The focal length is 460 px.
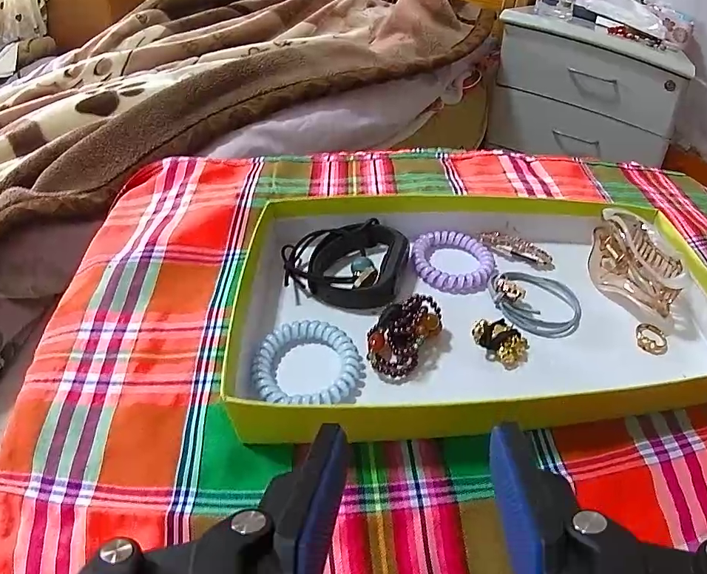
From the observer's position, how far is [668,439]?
0.582 feet

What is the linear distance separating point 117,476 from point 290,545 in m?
0.145

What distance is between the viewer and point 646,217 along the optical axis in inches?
10.97

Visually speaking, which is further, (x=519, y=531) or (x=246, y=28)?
(x=246, y=28)

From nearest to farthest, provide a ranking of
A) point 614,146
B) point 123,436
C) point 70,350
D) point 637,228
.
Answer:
1. point 123,436
2. point 70,350
3. point 637,228
4. point 614,146

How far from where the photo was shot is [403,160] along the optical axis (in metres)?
0.375

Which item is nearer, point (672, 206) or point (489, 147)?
point (672, 206)

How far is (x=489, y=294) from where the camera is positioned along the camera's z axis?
0.831 ft

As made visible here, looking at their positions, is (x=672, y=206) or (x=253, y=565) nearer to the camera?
(x=253, y=565)

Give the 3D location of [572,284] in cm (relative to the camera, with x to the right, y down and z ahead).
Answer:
(13.5, -0.3, 26.0)

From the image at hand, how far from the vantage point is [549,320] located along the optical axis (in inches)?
9.37

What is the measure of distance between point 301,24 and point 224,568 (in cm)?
108.9

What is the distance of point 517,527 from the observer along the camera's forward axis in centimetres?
7.8

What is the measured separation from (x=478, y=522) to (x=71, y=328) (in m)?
0.250

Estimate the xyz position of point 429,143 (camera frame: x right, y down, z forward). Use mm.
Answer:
(132, -262, 794)

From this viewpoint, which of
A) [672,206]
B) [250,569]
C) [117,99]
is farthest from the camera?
[117,99]

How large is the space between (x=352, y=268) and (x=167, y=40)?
3.165 ft

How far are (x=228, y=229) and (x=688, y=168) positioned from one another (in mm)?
1105

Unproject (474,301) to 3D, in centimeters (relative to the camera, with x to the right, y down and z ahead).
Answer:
(6.8, 0.8, 25.0)

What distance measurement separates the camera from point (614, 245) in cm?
24.8

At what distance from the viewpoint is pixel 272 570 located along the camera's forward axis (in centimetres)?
6.9

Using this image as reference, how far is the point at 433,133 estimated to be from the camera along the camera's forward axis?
0.800 meters

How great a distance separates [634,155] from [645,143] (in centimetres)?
3.7
